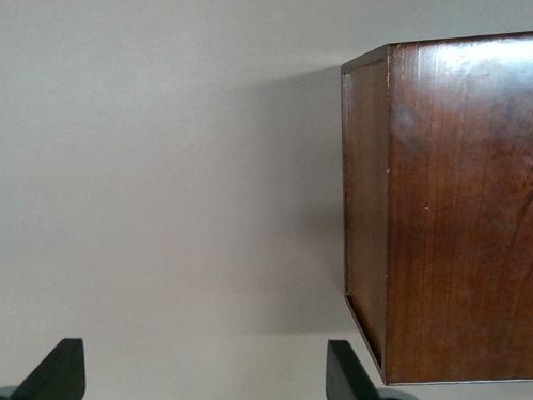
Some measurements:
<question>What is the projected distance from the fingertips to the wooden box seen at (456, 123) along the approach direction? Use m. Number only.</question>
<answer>0.220</answer>
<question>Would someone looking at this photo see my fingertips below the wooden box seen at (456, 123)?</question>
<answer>yes</answer>
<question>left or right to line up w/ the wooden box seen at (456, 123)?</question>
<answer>right</answer>
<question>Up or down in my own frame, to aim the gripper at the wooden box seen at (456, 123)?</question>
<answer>up</answer>
